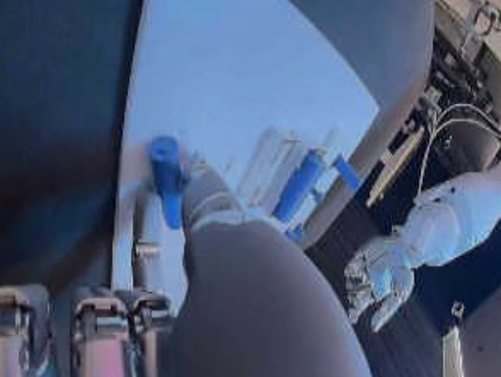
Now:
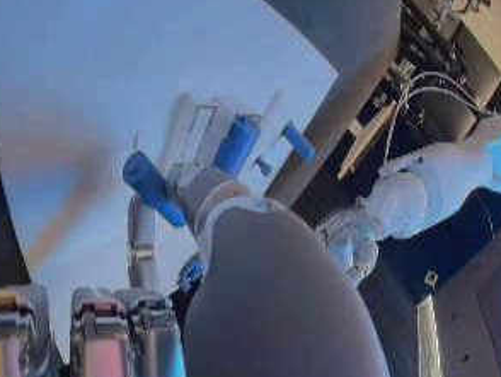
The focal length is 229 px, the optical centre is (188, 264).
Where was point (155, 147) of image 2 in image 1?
[240, 172]
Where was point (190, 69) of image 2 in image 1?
[277, 106]
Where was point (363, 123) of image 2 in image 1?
[393, 150]
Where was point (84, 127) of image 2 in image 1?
[193, 147]
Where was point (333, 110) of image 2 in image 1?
[374, 141]
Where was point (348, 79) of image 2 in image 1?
[387, 112]
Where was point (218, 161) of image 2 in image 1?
[288, 189]
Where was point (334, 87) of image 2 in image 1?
[376, 120]
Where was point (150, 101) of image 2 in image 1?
[245, 131]
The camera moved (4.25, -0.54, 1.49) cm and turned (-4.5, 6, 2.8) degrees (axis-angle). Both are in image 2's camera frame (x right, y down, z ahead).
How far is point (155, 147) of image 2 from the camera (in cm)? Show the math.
In image 1: (240, 172)
Lens distortion: too large to triangulate
Estimated depth ≈ 15.3 cm
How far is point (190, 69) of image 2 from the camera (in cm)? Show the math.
In image 1: (277, 106)
Lens distortion: too large to triangulate
Estimated depth ≈ 12.2 cm
